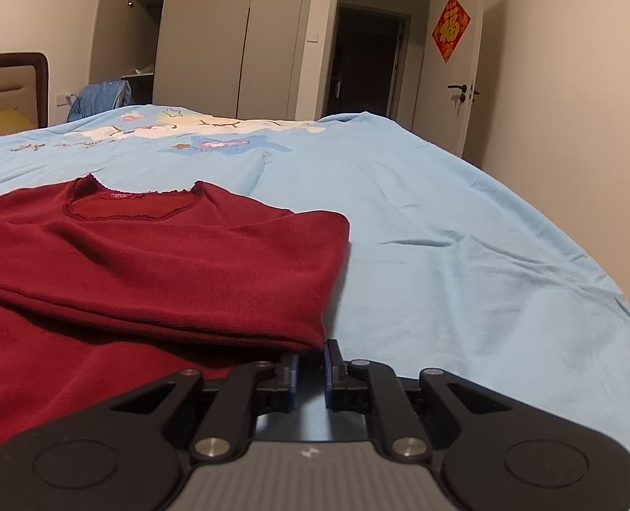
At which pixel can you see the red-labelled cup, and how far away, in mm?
no red-labelled cup visible

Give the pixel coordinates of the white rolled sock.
no white rolled sock in this image

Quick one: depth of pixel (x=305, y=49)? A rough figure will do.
about 2354 millimetres

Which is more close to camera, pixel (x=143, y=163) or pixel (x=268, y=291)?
pixel (x=268, y=291)

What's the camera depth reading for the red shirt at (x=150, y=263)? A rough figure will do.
about 192 millimetres

